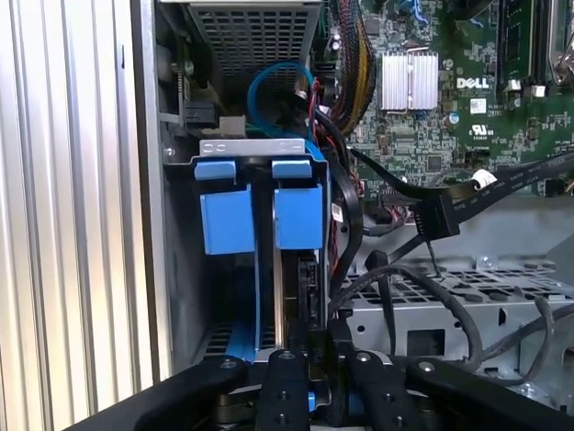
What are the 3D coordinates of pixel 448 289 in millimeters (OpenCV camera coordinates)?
(114, 53, 254)

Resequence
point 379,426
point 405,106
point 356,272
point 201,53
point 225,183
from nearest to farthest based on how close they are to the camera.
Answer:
point 379,426, point 225,183, point 201,53, point 405,106, point 356,272

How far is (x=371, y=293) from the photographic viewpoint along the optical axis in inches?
9.40

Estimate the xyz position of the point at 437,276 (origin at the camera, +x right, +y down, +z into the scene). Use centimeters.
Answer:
(12.1, 4.9, 28.9)

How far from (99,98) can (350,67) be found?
209mm

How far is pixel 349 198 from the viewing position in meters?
0.190

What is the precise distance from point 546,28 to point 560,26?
0.016m

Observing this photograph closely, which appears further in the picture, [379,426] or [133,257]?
[133,257]

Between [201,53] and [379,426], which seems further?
[201,53]

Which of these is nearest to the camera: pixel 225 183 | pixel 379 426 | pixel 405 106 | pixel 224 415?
pixel 379 426

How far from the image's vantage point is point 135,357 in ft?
1.030

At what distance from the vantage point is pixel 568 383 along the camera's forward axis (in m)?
0.184

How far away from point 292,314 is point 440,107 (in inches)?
8.55

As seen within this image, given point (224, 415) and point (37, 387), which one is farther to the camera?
point (37, 387)

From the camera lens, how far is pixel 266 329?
0.647 feet

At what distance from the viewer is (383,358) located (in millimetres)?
116

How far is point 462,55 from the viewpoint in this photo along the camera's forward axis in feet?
0.937

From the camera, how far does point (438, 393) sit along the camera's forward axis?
93mm

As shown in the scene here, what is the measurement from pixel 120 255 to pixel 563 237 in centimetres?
38.4

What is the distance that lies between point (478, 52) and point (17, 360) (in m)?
0.461

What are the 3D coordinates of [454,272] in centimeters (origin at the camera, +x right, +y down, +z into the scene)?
(13.9, 4.7, 29.9)

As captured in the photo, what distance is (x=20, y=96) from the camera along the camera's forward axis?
29.4 centimetres

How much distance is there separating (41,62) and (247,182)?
251 millimetres
